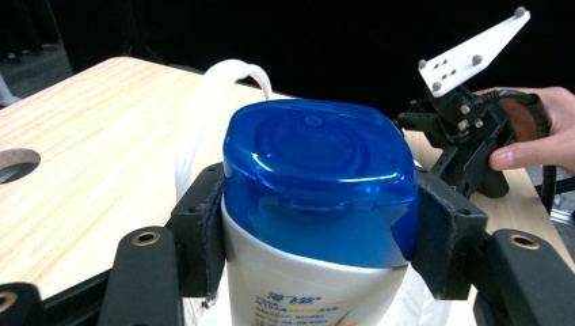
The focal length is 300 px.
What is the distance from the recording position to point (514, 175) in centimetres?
35.4

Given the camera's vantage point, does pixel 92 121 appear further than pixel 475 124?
Yes

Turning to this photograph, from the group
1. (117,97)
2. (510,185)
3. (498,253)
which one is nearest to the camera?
(498,253)

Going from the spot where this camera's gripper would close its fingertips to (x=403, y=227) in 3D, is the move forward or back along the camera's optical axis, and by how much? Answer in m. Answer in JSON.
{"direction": "back", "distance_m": 0.037}

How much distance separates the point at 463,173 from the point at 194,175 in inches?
9.29

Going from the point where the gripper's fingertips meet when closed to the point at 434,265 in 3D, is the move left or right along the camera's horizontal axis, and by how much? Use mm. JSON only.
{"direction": "right", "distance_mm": 29}

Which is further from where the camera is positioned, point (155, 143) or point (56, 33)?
point (56, 33)

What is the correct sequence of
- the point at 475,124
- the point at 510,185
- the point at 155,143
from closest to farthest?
1. the point at 475,124
2. the point at 155,143
3. the point at 510,185

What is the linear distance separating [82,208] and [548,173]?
443 millimetres

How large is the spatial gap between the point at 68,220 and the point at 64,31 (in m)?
1.331

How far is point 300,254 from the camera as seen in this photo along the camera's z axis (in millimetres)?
71

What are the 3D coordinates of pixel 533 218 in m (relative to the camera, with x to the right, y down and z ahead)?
(0.257, 0.057, 0.305)

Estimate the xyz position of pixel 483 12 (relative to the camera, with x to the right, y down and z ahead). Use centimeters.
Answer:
(45.8, -35.1, 68.3)

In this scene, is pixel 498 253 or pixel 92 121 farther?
pixel 92 121

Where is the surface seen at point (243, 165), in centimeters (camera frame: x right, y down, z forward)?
(-1.1, 0.0, 7.0)

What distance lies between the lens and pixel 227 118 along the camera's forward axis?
36.1cm

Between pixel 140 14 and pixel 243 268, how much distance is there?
1.427 m

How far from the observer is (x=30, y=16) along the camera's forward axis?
165.5cm

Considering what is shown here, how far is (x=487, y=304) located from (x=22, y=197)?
317 mm

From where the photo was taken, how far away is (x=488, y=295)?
6.6cm

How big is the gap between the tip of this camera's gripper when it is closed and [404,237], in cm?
4.3

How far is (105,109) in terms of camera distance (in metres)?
0.345

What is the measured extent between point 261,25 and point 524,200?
0.898m

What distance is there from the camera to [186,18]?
3.717 feet

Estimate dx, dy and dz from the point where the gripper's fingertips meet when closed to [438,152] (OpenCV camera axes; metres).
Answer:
(0.179, -0.020, 0.253)

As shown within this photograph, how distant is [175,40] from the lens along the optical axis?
1.235 metres

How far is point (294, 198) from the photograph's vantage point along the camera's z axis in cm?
6.7
